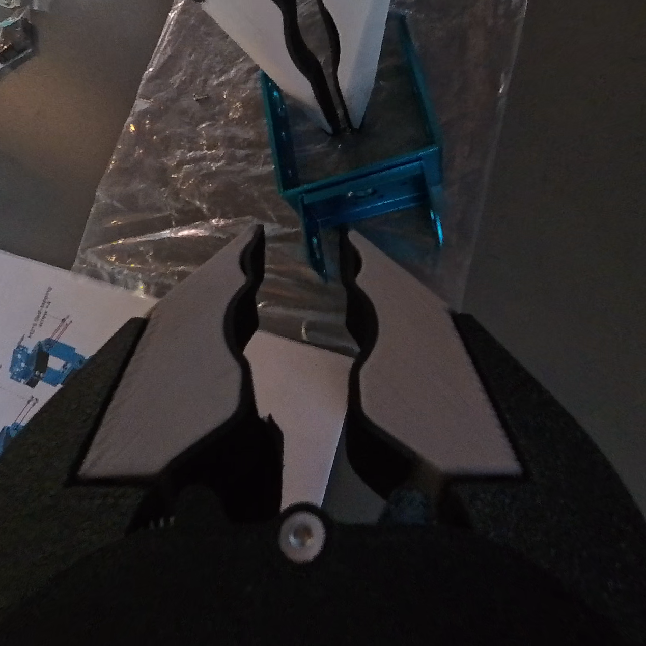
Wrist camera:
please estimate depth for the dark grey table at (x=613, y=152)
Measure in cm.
13.2 centimetres

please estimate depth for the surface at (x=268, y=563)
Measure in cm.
5.3 centimetres

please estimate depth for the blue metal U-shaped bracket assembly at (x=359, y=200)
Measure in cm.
14.0 centimetres

